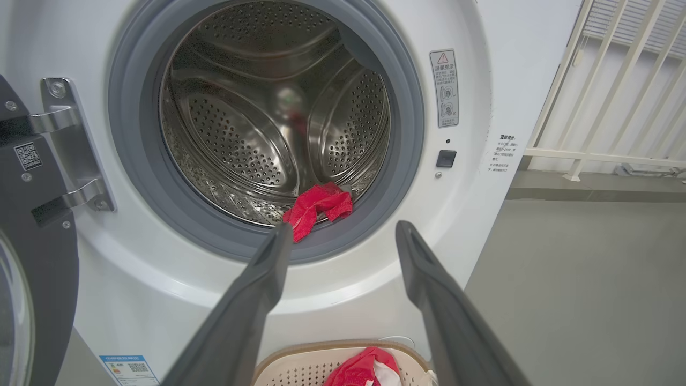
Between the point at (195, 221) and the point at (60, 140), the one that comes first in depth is the point at (60, 140).
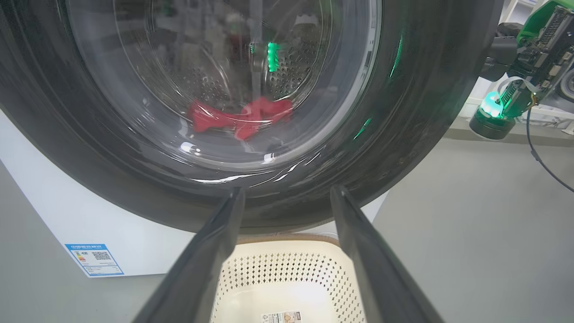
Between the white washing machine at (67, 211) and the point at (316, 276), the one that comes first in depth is the white washing machine at (67, 211).
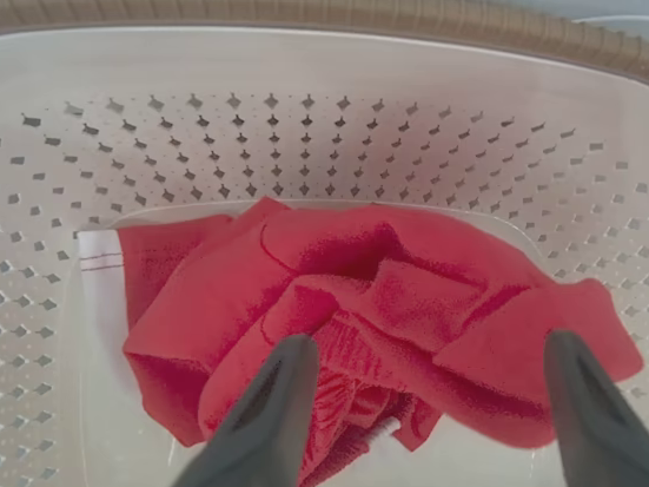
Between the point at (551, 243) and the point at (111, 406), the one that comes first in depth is the point at (551, 243).
